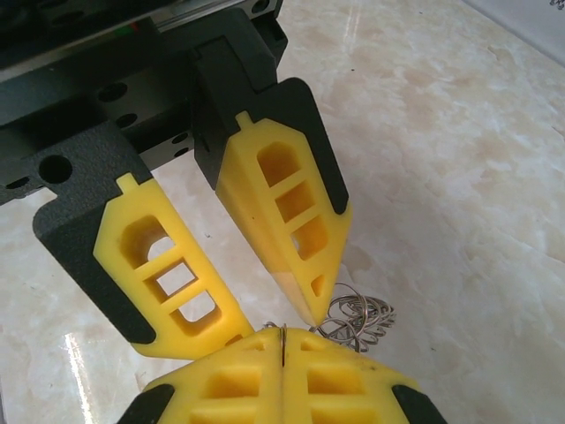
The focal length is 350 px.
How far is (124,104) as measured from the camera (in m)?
0.083

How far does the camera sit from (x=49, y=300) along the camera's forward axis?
274 mm

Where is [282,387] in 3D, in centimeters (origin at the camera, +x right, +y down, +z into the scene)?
(0.0, 3.2, 6.4)

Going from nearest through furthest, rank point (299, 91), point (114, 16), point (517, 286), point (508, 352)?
point (114, 16) < point (299, 91) < point (508, 352) < point (517, 286)

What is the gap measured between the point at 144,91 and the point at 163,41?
0.013m

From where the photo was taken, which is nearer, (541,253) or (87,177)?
(87,177)

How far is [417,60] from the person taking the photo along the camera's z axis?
0.464m

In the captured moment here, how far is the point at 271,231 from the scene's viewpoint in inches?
3.73

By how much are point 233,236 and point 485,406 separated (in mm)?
234

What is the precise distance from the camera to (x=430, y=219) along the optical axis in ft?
1.085

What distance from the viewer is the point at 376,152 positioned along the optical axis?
0.373m

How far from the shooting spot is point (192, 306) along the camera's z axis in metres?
0.273

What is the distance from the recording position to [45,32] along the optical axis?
0.066 meters

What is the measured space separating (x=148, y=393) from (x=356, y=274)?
0.252m

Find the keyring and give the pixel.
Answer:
(360,319)

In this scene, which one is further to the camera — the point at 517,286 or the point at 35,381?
the point at 517,286

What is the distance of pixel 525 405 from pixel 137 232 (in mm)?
300

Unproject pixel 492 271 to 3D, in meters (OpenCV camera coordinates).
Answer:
(0.185, 0.049, 0.304)
